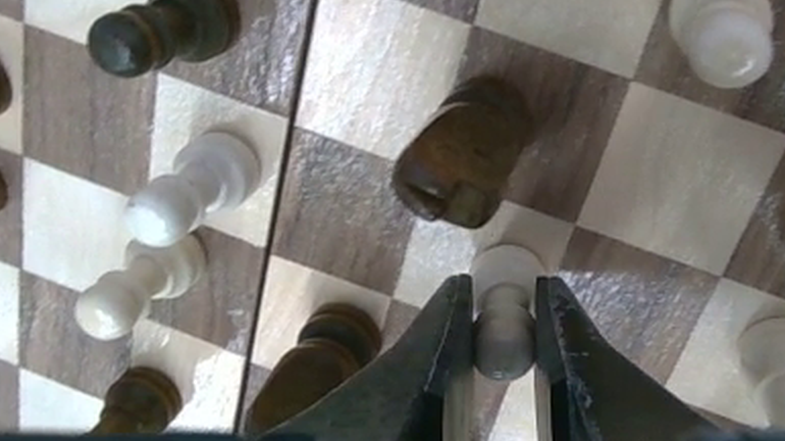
end effector tip to the pale pawn at <213, 178> distance (centimetres): 5.9
